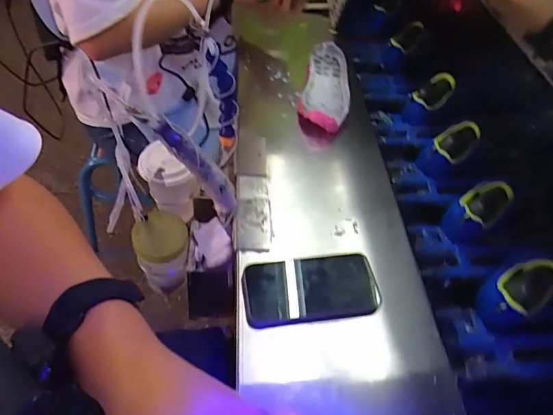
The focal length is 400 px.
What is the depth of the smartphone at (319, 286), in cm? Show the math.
Edge pixels: (243, 298), (375, 281)
Real size across the line of sight ~ 16.0 cm
Size in the image = sqrt((375 - 243)**2 + (298 - 281)**2) = 133 px
Depth = focal length * real size / size in the image = 400 * 16.0 / 133 = 48.1 cm
